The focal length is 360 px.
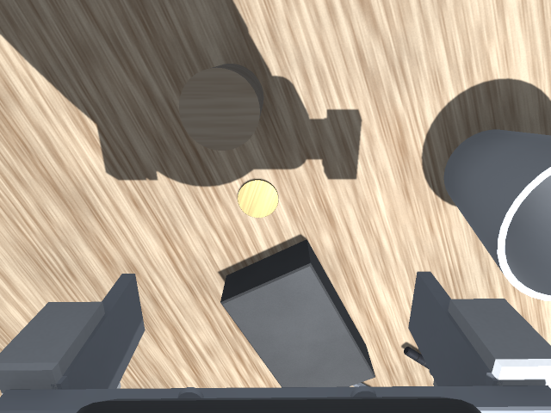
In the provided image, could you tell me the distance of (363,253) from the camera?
0.771 ft

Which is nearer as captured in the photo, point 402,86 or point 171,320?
point 402,86

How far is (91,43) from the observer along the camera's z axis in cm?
18.6

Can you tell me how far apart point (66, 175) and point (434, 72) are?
0.22 metres

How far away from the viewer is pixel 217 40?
18.5 centimetres

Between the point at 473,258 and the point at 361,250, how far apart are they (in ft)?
0.24

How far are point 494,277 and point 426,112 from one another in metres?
0.12

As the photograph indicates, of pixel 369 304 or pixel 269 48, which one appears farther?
pixel 369 304

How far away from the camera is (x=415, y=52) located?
187 mm

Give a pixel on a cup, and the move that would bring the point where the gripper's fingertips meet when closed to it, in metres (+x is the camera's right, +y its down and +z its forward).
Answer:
(495,195), offset (0.091, -0.036, 0.031)

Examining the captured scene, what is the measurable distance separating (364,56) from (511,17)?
7.4 cm

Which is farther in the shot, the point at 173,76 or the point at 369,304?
the point at 369,304

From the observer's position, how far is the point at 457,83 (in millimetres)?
193

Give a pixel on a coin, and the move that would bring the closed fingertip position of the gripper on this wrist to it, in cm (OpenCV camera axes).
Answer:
[257, 198], offset (-1.1, -3.6, 9.8)

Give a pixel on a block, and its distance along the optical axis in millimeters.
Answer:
(297, 321), 219 millimeters

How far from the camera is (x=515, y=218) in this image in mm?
202

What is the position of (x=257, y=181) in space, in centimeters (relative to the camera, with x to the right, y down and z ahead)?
(-1.0, -1.5, 21.3)

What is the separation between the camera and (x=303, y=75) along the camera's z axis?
191 millimetres

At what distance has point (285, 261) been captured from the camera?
21.9 cm

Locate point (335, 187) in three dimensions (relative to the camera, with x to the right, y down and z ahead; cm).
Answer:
(3.6, -1.2, 21.7)
